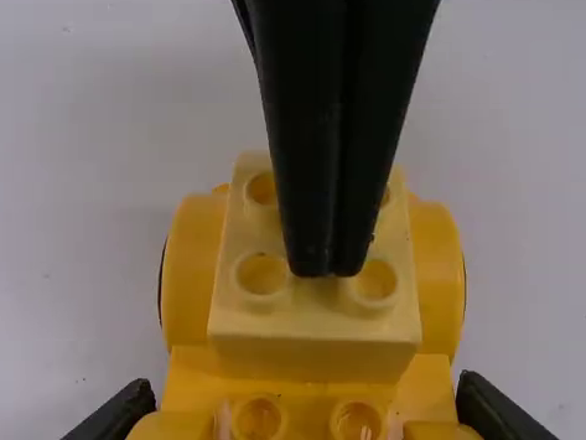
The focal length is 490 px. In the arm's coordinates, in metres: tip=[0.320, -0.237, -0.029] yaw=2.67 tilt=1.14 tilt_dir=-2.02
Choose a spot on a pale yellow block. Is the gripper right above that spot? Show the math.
Pale yellow block: pixel (315, 351)
Going straight down, the gripper lands at: (304, 402)
Offset right in the picture: about 0.003 m
Offset up in the picture: about 0.000 m
Picture right, in the arm's axes = (cos(yaw), sin(yaw)) = (cos(2.67), sin(2.67)) = (-0.891, 0.454)
Picture up, in the arm's axes = (-sin(yaw), cos(yaw)) = (-0.454, -0.891)
Move = offset right * picture right + offset up * picture up = 0.003 * (-0.891, 0.454) + 0.000 * (-0.454, -0.891) = (-0.003, 0.001) m
Goal = tip + move = (0.320, -0.237) + (-0.003, 0.001) = (0.317, -0.236) m
Distance to move = sqrt((-0.003)^2 + 0.001^2) = 0.003 m
Lined up (within 0.02 m)? 0.003 < 0.02, so yes
